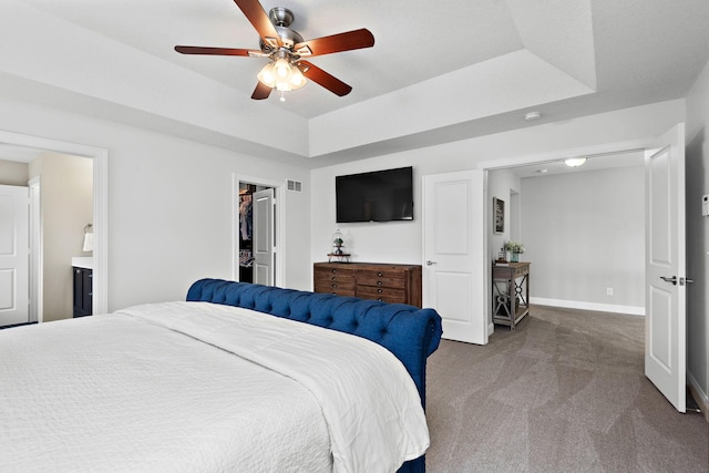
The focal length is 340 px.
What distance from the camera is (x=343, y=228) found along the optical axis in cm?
494

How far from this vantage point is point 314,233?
5141 mm

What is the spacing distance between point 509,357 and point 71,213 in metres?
5.55

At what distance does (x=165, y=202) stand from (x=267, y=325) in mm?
2435

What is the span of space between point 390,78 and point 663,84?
213cm

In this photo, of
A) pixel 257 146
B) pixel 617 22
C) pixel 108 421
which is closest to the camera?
pixel 108 421

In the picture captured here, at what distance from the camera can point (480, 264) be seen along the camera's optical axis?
12.3ft

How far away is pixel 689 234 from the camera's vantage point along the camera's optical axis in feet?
8.84

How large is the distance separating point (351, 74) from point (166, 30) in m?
1.53

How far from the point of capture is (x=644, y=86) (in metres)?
2.58

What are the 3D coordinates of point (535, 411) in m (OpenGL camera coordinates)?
(1.22, -1.18, -2.32)

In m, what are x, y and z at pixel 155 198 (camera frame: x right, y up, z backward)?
(-1.95, 0.37, -3.36)

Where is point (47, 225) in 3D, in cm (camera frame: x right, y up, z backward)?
(-385, 14, -430)

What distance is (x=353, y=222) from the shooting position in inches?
185

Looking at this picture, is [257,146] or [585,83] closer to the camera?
[585,83]

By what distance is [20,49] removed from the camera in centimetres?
226

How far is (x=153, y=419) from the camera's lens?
881 millimetres

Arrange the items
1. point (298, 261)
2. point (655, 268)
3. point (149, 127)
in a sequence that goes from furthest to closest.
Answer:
point (298, 261), point (149, 127), point (655, 268)

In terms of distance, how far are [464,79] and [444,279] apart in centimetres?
212

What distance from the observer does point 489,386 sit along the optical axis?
272cm

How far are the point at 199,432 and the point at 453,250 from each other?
11.3ft

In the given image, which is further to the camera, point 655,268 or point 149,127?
point 149,127

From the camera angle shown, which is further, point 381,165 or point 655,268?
point 381,165
